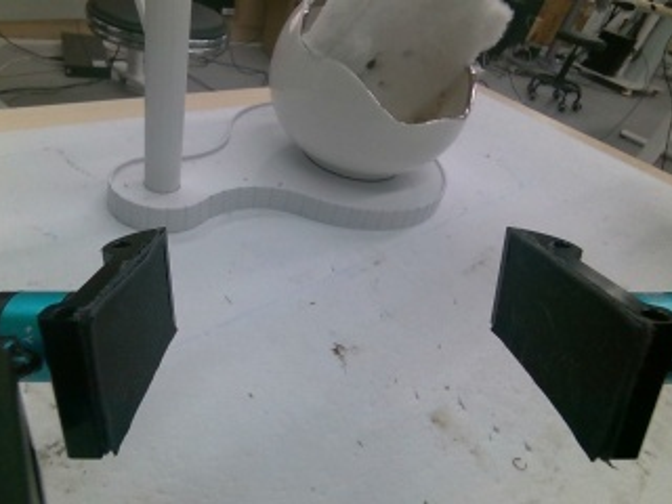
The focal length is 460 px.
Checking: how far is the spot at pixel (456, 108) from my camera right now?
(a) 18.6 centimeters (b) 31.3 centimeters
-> b
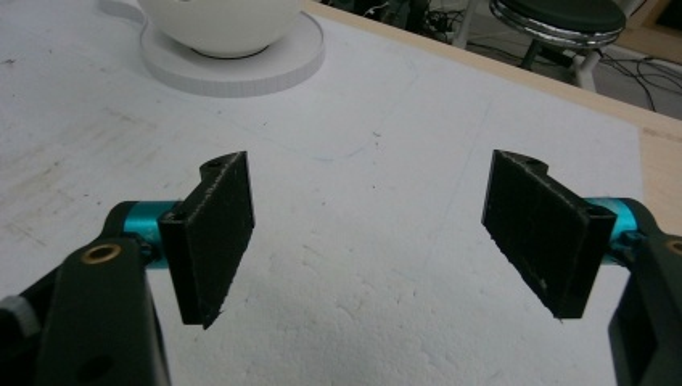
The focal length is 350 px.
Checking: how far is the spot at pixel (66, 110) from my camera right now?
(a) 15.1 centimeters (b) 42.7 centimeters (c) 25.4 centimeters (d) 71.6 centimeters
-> c
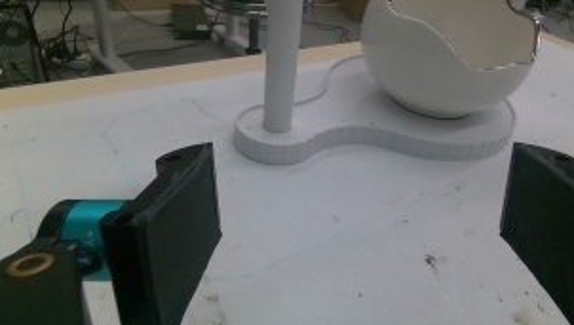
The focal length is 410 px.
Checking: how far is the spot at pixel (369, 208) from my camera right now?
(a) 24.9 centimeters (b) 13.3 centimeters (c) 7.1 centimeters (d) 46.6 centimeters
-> a
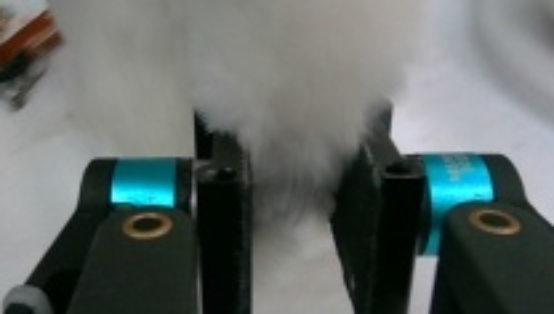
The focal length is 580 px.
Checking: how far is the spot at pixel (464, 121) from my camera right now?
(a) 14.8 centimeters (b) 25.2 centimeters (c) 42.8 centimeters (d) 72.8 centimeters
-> b
